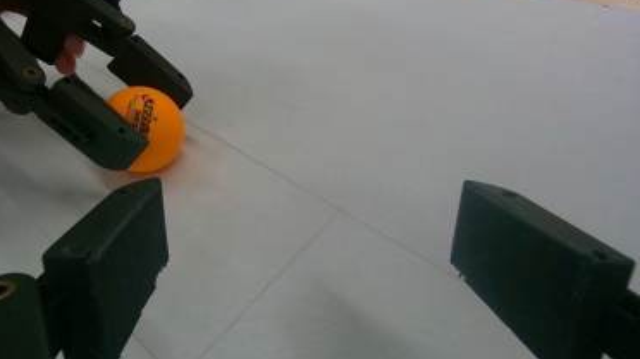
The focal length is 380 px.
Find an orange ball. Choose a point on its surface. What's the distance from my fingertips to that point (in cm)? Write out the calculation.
Where the fingertips would meet: at (304, 203), depth ≈ 11.2 cm
Orange ball: at (141, 103), depth ≈ 16.4 cm
Ahead = object depth − fingertip depth = 16.4 − 11.2 = 5.2 cm
Right of the fingertips ≈ -6.7 cm
Down from the fingertips ≈ -4.1 cm
Distance = √(ahead² + right² + down²) = √(5.2² + (-6.7)² + (-4.1)²) = 9.4 cm
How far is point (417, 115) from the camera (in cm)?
21.0
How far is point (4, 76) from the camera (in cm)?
13.8
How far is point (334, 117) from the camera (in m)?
0.212
